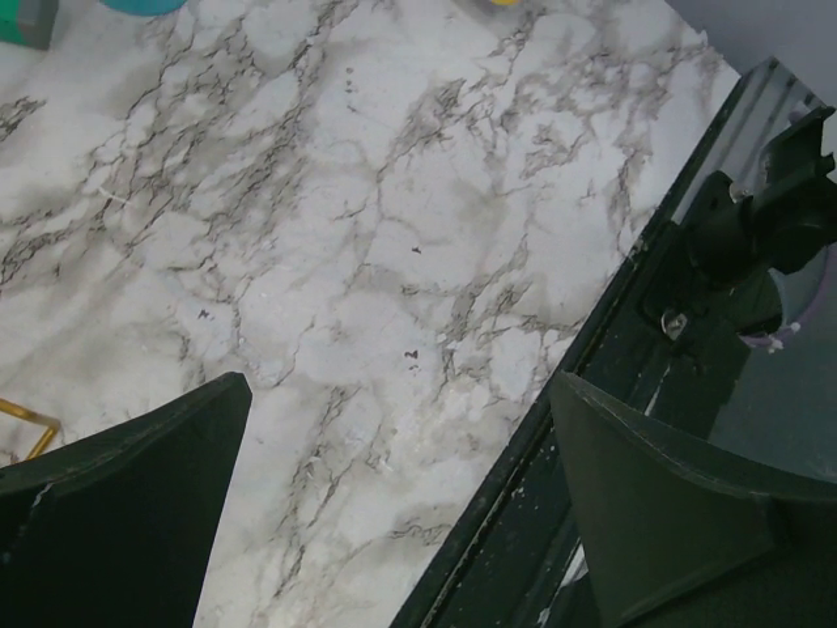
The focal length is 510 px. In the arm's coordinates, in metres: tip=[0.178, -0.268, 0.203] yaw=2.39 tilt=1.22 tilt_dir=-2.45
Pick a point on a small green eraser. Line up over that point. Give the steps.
Small green eraser: at (30, 32)
Going straight down, the gripper lands at: (312, 443)
Gap right in the picture ≈ -0.193 m
Gap up in the picture ≈ 0.243 m
Picture right, in the arm's axes = (cos(yaw), sin(yaw)) = (cos(2.39), sin(2.39)) = (-0.731, 0.683)
Picture up, in the arm's axes = (-sin(yaw), cos(yaw)) = (-0.683, -0.731)
Move = gap right × picture right + gap up × picture up = -0.193 × (-0.731, 0.683) + 0.243 × (-0.683, -0.731) = (-0.025, -0.309) m
Goal = tip + move = (0.178, -0.268) + (-0.025, -0.309) = (0.153, -0.577) m
Length of the move = √((-0.025)² + (-0.309)²) = 0.310 m
Lined up to begin with (within 0.02 m)? 0.310 ≥ 0.02, so no
